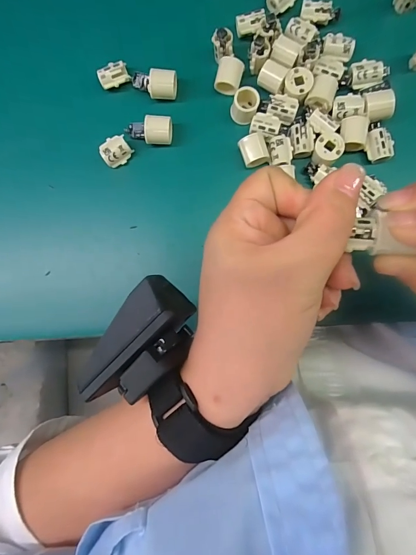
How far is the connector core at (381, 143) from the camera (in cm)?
24.7
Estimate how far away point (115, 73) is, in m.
0.26
